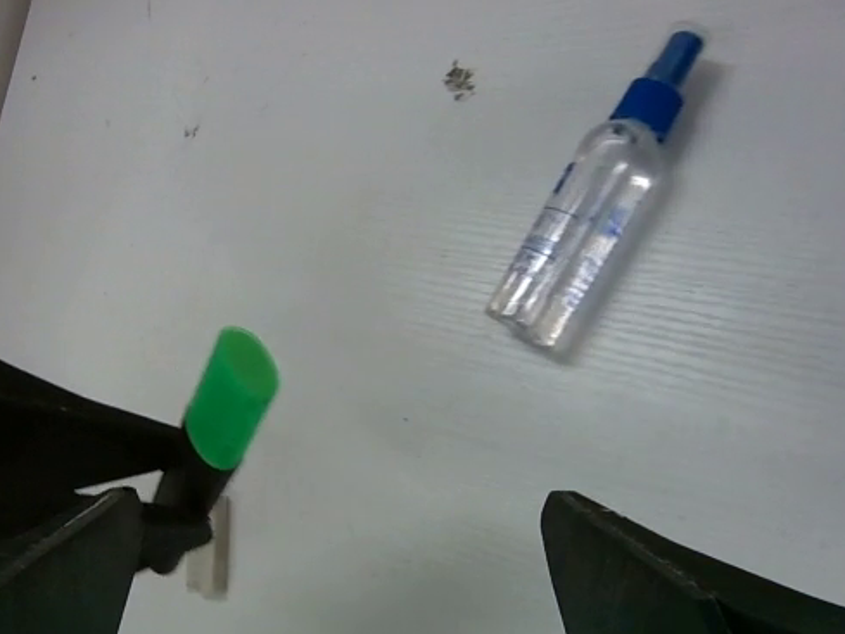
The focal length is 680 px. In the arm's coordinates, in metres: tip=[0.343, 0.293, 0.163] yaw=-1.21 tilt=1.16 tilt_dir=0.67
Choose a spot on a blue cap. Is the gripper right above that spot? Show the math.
Blue cap: at (652, 101)
Going straight down, the gripper lands at: (564, 527)
Error right in the image ≈ 0.053 m
Error up in the image ≈ 0.157 m
Image right, in the arm's axes = (cos(yaw), sin(yaw)) = (cos(-1.21), sin(-1.21)) = (0.353, -0.936)
Image up, in the arm's axes = (-sin(yaw), cos(yaw)) = (0.936, 0.353)
Move = error right * image right + error up * image up = 0.053 * (0.353, -0.936) + 0.157 * (0.936, 0.353) = (0.166, 0.006) m
Goal = tip + move = (0.343, 0.293) + (0.166, 0.006) = (0.509, 0.299) m
Length of the move = sqrt(0.166^2 + 0.006^2) = 0.166 m
Lined up (within 0.02 m)? 0.166 >= 0.02, so no
